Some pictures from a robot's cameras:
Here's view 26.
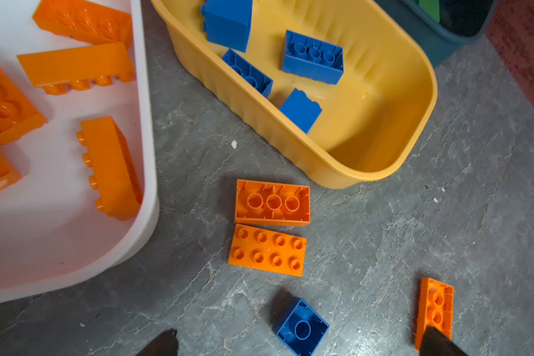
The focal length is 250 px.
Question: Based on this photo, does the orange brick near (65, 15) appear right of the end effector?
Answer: no

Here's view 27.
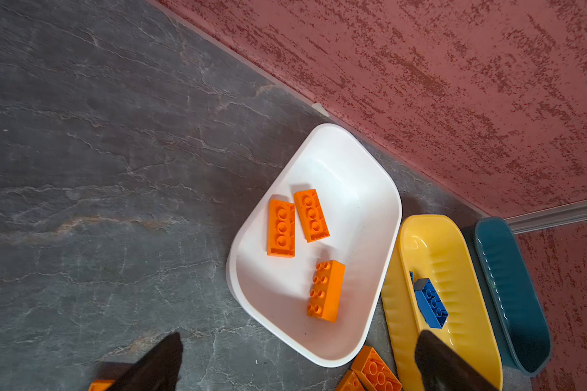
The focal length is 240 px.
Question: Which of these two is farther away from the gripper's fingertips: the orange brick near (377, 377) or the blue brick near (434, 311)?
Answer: the blue brick

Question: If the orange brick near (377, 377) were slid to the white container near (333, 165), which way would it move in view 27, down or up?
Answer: up

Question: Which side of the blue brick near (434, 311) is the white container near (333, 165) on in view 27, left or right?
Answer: left

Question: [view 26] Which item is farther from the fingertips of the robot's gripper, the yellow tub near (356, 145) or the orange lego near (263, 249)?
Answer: the yellow tub

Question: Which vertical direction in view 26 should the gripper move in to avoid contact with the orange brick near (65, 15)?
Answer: down

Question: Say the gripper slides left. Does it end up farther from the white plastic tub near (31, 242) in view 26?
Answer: no

